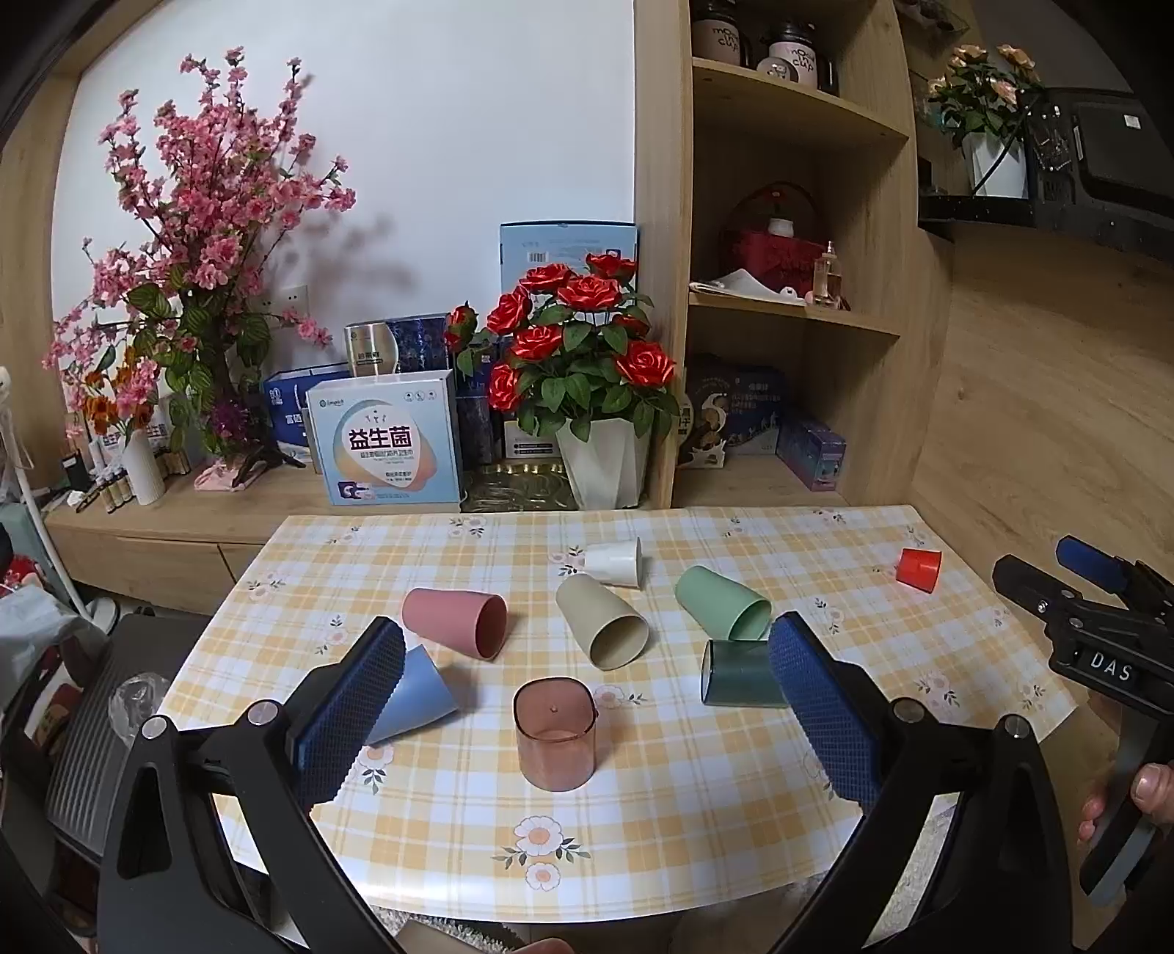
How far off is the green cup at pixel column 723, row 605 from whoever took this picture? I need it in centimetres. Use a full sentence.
From where the picture was taken, the green cup at pixel column 723, row 605 is about 45.9 cm away.
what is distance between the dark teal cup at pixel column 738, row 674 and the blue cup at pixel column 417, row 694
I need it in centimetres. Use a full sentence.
The real-world distance between the dark teal cup at pixel column 738, row 674 and the blue cup at pixel column 417, row 694 is approximately 29.2 cm.
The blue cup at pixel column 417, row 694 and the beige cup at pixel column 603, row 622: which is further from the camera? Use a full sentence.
In terms of distance to the camera, between the blue cup at pixel column 417, row 694 and the beige cup at pixel column 603, row 622 the larger belongs to the beige cup.
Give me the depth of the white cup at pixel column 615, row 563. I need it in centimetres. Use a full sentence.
The distance from the camera to the white cup at pixel column 615, row 563 is 54.6 cm.
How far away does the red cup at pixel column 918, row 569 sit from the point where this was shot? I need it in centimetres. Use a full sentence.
The red cup at pixel column 918, row 569 lies at roughly 52.6 cm from the camera.
